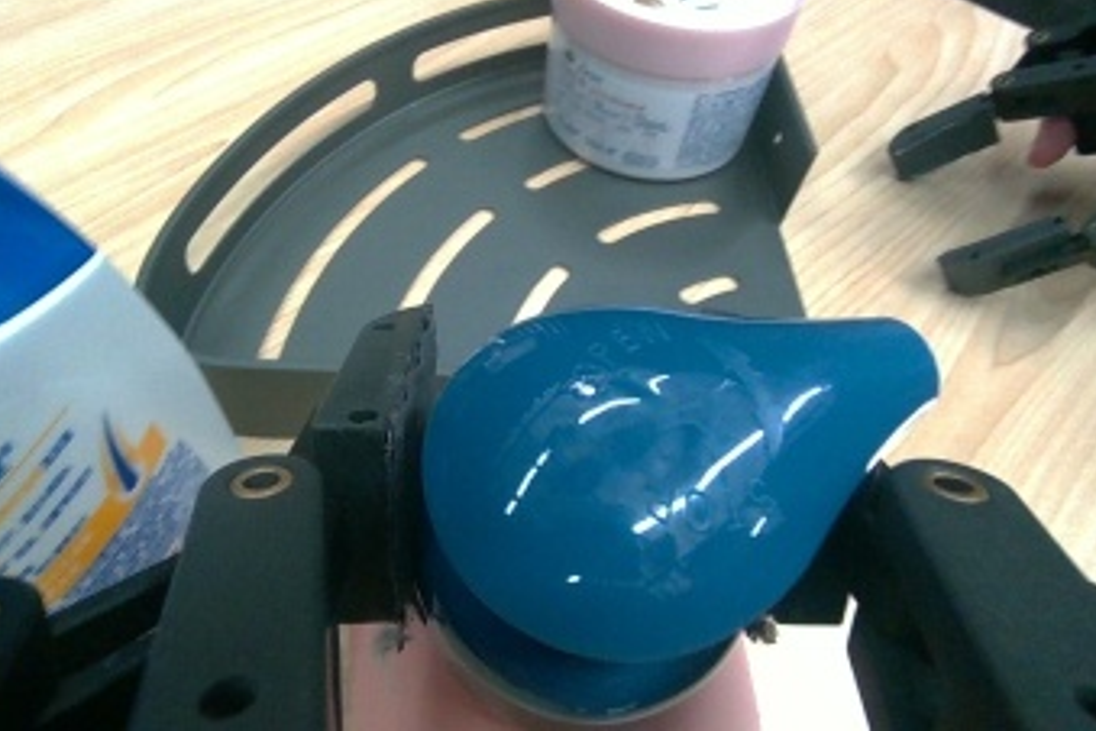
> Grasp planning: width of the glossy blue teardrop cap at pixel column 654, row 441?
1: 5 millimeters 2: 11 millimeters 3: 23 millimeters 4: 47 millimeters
4
